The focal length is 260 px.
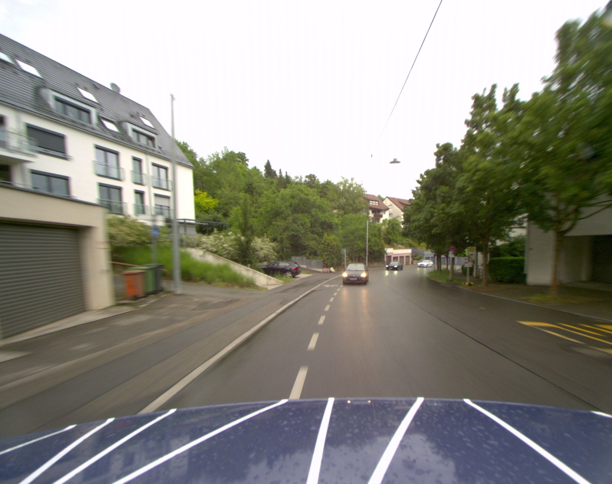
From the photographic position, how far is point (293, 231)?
34.9 meters

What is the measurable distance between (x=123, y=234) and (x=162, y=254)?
1.87m

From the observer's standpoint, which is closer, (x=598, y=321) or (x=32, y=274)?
(x=32, y=274)

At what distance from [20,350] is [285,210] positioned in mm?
31608

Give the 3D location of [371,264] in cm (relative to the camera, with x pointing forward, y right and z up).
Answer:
(4922, 1266, -427)

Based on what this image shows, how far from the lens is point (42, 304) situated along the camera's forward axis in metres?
6.42

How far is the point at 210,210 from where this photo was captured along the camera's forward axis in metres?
48.6

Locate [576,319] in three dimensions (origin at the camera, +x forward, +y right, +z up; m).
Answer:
(7.14, 8.33, -2.35)

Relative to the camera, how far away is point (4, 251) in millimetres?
5712

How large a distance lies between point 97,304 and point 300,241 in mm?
27437

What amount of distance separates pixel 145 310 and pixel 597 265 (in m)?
20.5

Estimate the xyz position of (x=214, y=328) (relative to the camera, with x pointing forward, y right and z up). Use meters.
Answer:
(6.95, -2.33, -2.24)

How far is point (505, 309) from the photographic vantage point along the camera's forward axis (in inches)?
348

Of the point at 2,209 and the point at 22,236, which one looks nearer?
the point at 2,209

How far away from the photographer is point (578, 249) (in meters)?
12.8

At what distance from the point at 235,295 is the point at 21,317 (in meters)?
7.29

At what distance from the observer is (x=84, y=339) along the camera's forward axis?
19.6 ft

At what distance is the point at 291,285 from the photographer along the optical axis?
18470 mm

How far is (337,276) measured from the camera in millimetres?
26706

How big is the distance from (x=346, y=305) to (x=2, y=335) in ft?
28.4

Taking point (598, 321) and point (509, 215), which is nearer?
point (598, 321)

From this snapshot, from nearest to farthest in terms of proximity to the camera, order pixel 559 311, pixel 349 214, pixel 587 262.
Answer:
pixel 559 311, pixel 587 262, pixel 349 214

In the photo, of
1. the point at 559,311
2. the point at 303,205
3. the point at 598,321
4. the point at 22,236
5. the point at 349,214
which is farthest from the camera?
the point at 349,214
